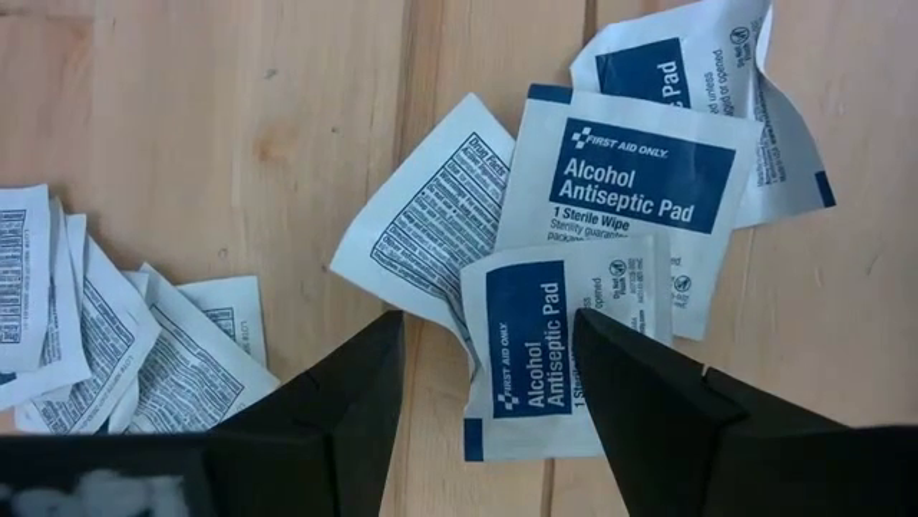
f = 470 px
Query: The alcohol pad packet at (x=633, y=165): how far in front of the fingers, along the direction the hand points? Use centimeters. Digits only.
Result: 0.8
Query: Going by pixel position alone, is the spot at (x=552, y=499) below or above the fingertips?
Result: below
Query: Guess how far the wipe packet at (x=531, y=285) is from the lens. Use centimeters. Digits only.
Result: 10.5
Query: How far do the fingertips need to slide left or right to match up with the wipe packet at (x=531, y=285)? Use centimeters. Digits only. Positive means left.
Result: -0.6
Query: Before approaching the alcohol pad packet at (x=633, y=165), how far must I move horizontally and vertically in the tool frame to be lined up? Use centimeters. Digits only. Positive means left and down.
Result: -2.9, -3.8
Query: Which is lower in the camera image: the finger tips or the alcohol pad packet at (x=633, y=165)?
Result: the finger tips
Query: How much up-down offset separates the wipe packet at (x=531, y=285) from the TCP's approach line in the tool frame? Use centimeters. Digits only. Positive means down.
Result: -1.3
